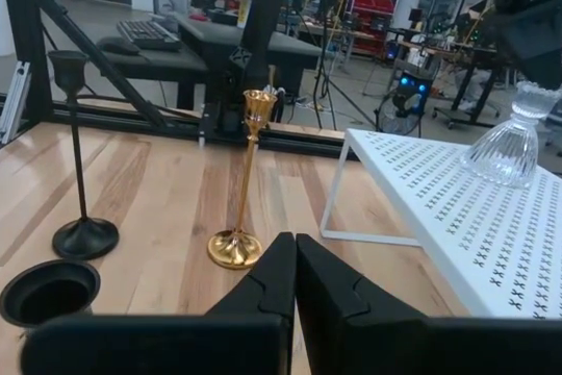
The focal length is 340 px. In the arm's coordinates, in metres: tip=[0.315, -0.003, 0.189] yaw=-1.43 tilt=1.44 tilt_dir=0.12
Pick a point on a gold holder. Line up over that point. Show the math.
Gold holder: at (233, 245)
Spot straight below the gripper: below the picture
Offset right in the picture ≈ -0.016 m
Offset up in the picture ≈ 0.232 m
Picture right, in the arm's axes = (cos(yaw), sin(yaw)) = (cos(-1.43), sin(-1.43)) = (0.140, -0.990)
Picture up, in the arm's axes = (-sin(yaw), cos(yaw)) = (0.990, 0.140)
Move = offset right * picture right + offset up * picture up = -0.016 * (0.140, -0.990) + 0.232 * (0.990, 0.140) = (0.227, 0.048) m
Target = tip + move = (0.315, -0.003) + (0.227, 0.048) = (0.542, 0.045) m
Distance to move = sqrt(0.227^2 + 0.048^2) = 0.232 m
Lined up already (within 0.02 m)? 0.232 >= 0.02, so no
